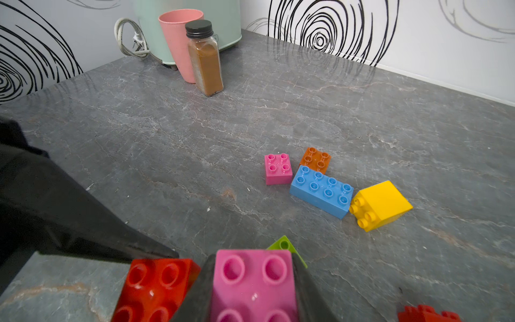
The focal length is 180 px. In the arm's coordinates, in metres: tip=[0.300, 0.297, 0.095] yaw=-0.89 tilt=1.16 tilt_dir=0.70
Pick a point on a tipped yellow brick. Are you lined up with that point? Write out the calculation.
Tipped yellow brick: pixel (380, 204)
Going straight down, the gripper lands at: (253, 263)
Gap right in the image ≈ 0.124 m
Gap up in the image ≈ 0.062 m
Image right, in the arm's axes = (cos(yaw), sin(yaw)) = (cos(-0.89), sin(-0.89)) = (0.629, -0.777)
Image up, in the arm's axes = (-sin(yaw), cos(yaw)) = (0.777, 0.629)
Move = gap right × image right + gap up × image up = 0.124 × (0.629, -0.777) + 0.062 × (0.777, 0.629) = (0.126, -0.057) m
Target = tip + move = (0.300, 0.297) + (0.126, -0.057) = (0.426, 0.240) m
Distance to move = √(0.126² + (-0.057)²) = 0.138 m
Lined up (within 0.02 m)? 0.138 ≥ 0.02, so no
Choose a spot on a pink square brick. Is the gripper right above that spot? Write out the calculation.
Pink square brick: pixel (253, 284)
Going straight down, the gripper lands at: (253, 263)
Gap right in the image ≈ 0.001 m
Gap up in the image ≈ -0.012 m
Image right, in the arm's axes = (cos(yaw), sin(yaw)) = (cos(-0.89), sin(-0.89)) = (0.629, -0.777)
Image up, in the arm's axes = (-sin(yaw), cos(yaw)) = (0.777, 0.629)
Move = gap right × image right + gap up × image up = 0.001 × (0.629, -0.777) + (-0.012) × (0.777, 0.629) = (-0.009, -0.008) m
Target = tip + move = (0.300, 0.297) + (-0.009, -0.008) = (0.291, 0.289) m
Distance to move = √((-0.009)² + (-0.008)²) = 0.012 m
Lined up (within 0.02 m)? 0.012 < 0.02, so yes
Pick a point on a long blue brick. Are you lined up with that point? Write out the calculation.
Long blue brick: pixel (322, 190)
Going straight down, the gripper lands at: (253, 263)
Gap right in the image ≈ 0.074 m
Gap up in the image ≈ 0.084 m
Image right, in the arm's axes = (cos(yaw), sin(yaw)) = (cos(-0.89), sin(-0.89)) = (0.629, -0.777)
Image up, in the arm's axes = (-sin(yaw), cos(yaw)) = (0.777, 0.629)
Move = gap right × image right + gap up × image up = 0.074 × (0.629, -0.777) + 0.084 × (0.777, 0.629) = (0.112, -0.005) m
Target = tip + move = (0.300, 0.297) + (0.112, -0.005) = (0.412, 0.292) m
Distance to move = √(0.112² + (-0.005)²) = 0.112 m
Lined up (within 0.02 m)? 0.112 ≥ 0.02, so no
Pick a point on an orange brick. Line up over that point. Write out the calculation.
Orange brick: pixel (315, 159)
Going straight down, the gripper lands at: (253, 263)
Gap right in the image ≈ 0.076 m
Gap up in the image ≈ 0.127 m
Image right, in the arm's axes = (cos(yaw), sin(yaw)) = (cos(-0.89), sin(-0.89)) = (0.629, -0.777)
Image up, in the arm's axes = (-sin(yaw), cos(yaw)) = (0.777, 0.629)
Move = gap right × image right + gap up × image up = 0.076 × (0.629, -0.777) + 0.127 × (0.777, 0.629) = (0.146, 0.021) m
Target = tip + move = (0.300, 0.297) + (0.146, 0.021) = (0.446, 0.318) m
Distance to move = √(0.146² + 0.021²) = 0.148 m
Lined up already (within 0.02 m)? 0.148 ≥ 0.02, so no
